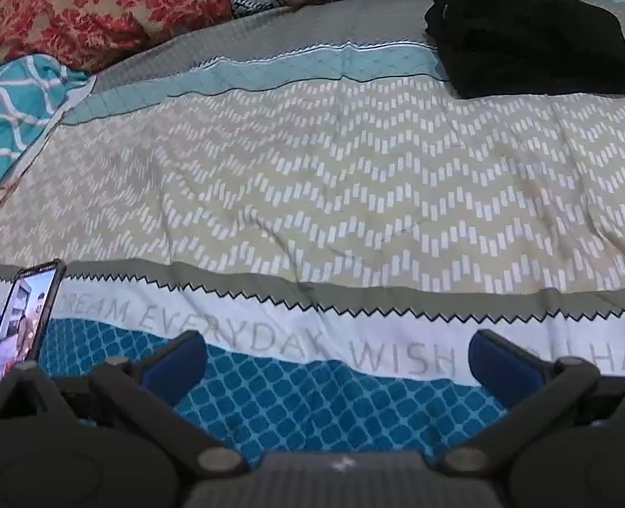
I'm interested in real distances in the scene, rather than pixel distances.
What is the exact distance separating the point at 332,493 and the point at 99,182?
0.452m

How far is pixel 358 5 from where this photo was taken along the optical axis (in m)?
0.562

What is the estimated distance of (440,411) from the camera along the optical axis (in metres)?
0.209

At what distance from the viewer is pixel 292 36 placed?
21.21 inches

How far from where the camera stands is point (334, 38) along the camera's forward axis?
51.1cm

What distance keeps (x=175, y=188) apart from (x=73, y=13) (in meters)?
0.592

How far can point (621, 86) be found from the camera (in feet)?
1.081

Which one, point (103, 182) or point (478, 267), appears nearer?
point (478, 267)

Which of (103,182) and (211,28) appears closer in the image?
(103,182)

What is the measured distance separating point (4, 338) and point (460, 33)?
0.537m

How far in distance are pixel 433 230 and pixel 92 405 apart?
0.254 meters

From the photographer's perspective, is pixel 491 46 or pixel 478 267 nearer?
pixel 478 267

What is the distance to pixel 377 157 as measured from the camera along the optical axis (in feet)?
1.137

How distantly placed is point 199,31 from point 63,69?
27.8cm

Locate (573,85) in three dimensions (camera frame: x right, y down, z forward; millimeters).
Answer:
(274, -178, 353)

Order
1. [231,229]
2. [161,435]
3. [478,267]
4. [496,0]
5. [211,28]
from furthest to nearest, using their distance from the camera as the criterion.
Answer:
1. [211,28]
2. [496,0]
3. [231,229]
4. [478,267]
5. [161,435]

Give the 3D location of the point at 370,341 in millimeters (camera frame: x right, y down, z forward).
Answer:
(34, 53, 245)

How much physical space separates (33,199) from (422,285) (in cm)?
46.6

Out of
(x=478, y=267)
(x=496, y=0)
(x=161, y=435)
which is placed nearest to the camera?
(x=161, y=435)

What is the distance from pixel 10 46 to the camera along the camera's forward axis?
57.1cm

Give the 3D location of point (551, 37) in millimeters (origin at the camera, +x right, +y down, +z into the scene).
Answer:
(250, -229, 346)

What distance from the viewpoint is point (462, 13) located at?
15.14 inches

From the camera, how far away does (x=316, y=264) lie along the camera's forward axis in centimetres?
28.5
